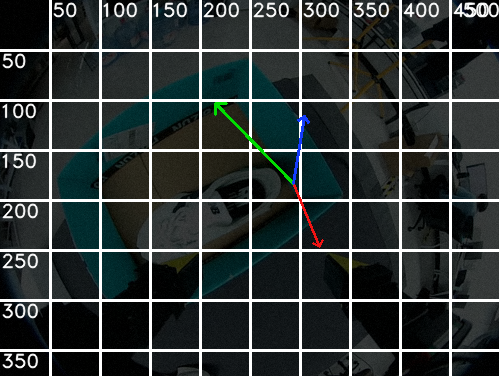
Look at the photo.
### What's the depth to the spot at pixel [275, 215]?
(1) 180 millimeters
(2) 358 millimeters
2

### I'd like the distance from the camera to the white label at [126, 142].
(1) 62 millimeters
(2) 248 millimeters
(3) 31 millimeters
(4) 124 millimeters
2

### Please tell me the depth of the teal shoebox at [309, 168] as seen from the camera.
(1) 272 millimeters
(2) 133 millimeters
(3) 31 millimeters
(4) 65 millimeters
1

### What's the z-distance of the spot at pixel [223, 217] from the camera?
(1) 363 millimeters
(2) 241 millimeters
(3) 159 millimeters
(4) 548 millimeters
2

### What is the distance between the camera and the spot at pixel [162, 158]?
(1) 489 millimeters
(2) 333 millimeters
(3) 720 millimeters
2

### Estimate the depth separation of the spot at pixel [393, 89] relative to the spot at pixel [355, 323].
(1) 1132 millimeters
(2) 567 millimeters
1

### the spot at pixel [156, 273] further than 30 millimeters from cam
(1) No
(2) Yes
2

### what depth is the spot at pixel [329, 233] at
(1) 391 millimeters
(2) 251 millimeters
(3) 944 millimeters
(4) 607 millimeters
1

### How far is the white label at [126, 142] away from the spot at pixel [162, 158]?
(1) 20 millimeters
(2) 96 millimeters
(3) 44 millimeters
2

